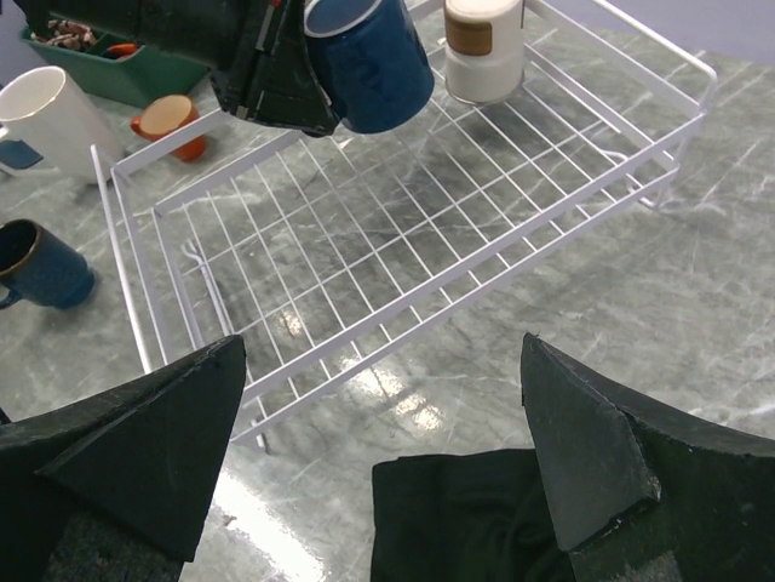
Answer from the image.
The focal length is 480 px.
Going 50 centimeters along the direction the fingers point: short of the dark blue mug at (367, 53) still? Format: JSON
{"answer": false}
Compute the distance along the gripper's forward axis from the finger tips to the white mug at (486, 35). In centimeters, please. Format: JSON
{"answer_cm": 33.4}
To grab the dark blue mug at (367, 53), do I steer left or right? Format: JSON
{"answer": "left"}
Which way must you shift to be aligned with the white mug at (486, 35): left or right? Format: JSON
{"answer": "right"}
